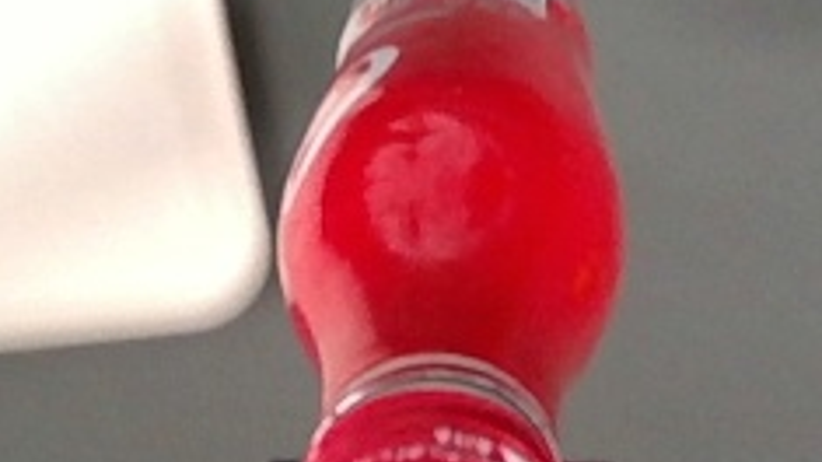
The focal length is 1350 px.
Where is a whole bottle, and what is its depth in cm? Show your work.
Location: (452, 215)
Edge pixels: (292, 309), (610, 309)
Size in the image = 610 - 292 = 318 px
Actual size ≈ 4.3 cm
Distance = focal length · actual size / size in the image = 1350 · 4.3 / 318 = 18.3 cm
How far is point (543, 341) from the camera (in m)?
0.16
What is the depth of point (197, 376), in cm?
48.8
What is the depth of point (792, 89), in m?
0.46
